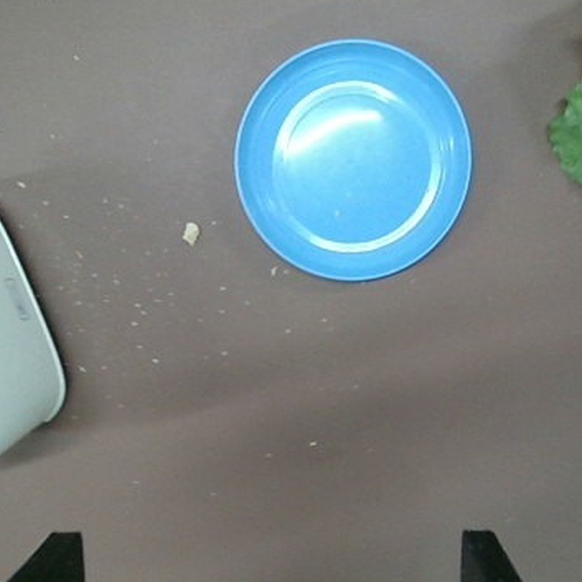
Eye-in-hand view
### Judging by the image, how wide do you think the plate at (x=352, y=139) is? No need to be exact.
20 centimeters

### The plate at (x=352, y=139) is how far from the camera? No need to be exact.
55 centimeters

